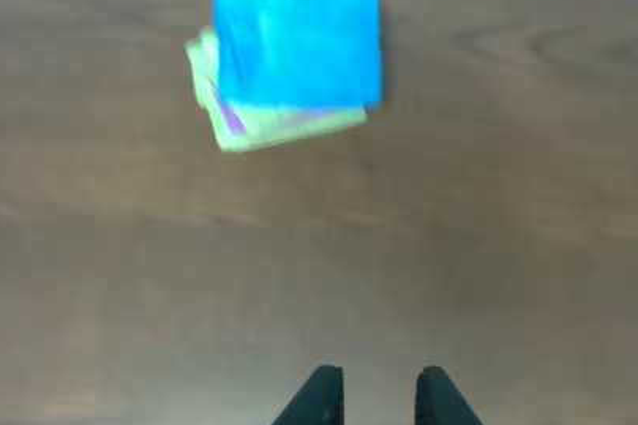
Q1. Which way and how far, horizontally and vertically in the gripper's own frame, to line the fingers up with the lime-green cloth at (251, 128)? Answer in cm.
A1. left: 12.2 / down: 7.7

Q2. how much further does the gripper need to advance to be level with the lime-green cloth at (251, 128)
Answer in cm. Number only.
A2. 41.2

